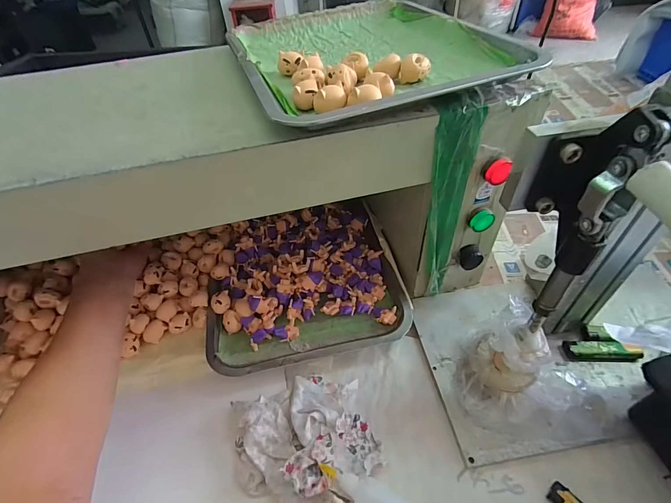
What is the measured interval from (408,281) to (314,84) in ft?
0.993

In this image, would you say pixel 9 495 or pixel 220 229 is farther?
pixel 220 229

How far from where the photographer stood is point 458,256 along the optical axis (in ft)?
1.444

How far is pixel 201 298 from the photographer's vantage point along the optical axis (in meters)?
0.467

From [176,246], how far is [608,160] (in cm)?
50.1

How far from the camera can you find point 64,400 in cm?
28.3

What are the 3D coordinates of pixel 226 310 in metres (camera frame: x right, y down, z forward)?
(-0.145, 0.078, 0.461)

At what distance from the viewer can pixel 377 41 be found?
43.2cm

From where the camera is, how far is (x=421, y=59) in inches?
12.72

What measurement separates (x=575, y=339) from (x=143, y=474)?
0.519 metres

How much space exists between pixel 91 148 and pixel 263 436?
1.060 ft

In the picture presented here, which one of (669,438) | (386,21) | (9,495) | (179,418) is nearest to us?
(9,495)

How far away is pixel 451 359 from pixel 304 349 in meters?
0.180

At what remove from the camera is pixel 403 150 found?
1.030ft

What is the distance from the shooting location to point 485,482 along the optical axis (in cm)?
35.6

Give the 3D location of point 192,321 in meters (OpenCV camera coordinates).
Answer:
(-0.193, 0.094, 0.467)

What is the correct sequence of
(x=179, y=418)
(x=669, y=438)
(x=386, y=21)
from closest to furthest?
(x=669, y=438) → (x=179, y=418) → (x=386, y=21)

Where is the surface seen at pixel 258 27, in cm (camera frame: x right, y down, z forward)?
(-10.3, -30.1, 45.2)

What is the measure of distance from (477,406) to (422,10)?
48.6cm

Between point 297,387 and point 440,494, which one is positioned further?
point 297,387

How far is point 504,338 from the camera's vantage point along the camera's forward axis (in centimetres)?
32.8

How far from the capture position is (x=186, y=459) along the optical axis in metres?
0.381

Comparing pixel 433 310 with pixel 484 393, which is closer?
pixel 484 393
